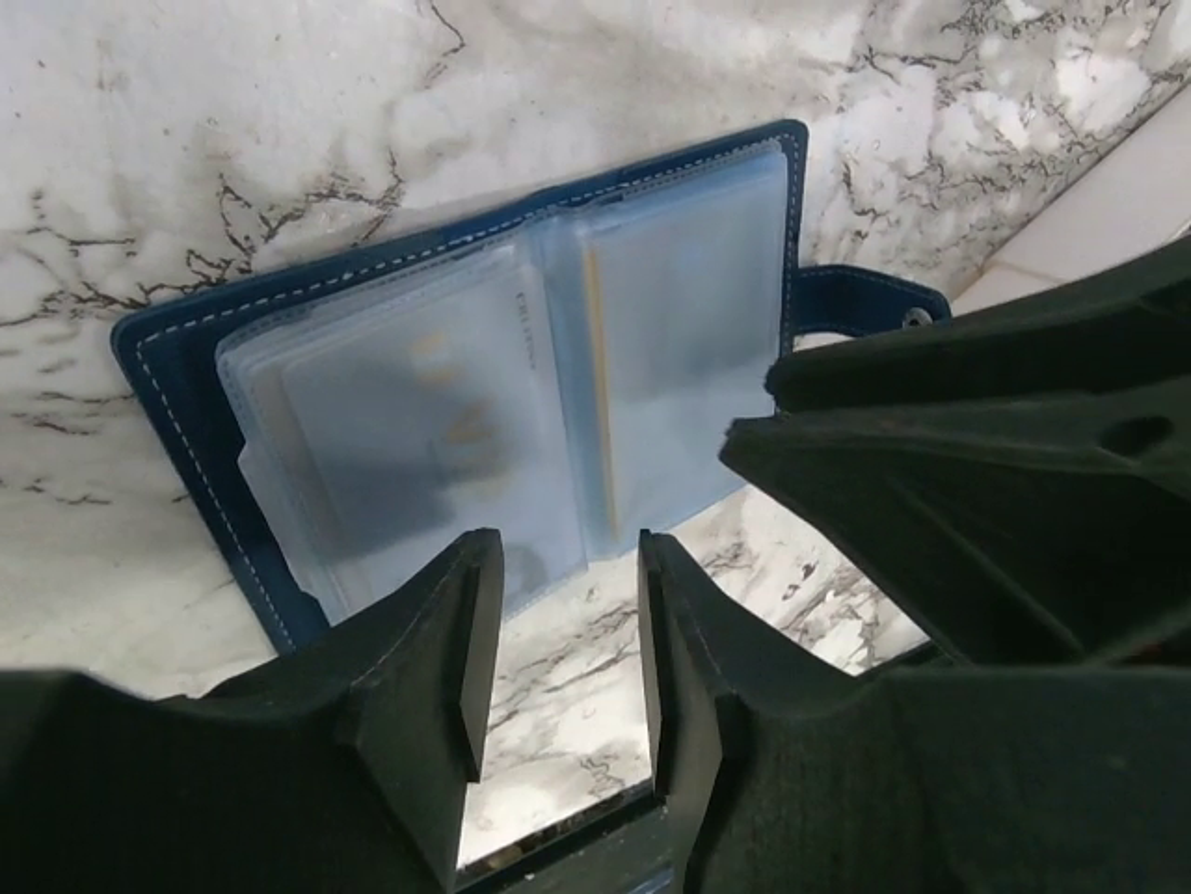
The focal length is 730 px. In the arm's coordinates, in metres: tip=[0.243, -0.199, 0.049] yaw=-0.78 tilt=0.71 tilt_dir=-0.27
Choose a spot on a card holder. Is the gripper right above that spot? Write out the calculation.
Card holder: pixel (531, 367)
Spot straight below the gripper: (504, 490)
Error right in the image ≈ 0.008 m
Error up in the image ≈ 0.029 m
Image right, in the arm's axes = (cos(yaw), sin(yaw)) = (cos(-0.78), sin(-0.78)) = (0.711, -0.703)
Image up, in the arm's axes = (-sin(yaw), cos(yaw)) = (0.703, 0.711)
Move = error right × image right + error up × image up = 0.008 × (0.711, -0.703) + 0.029 × (0.703, 0.711) = (0.026, 0.015) m
Goal = tip + move = (0.243, -0.199) + (0.026, 0.015) = (0.269, -0.184) m
Distance to move = √(0.026² + 0.015²) = 0.030 m
Lined up (within 0.02 m)? 0.030 ≥ 0.02, so no
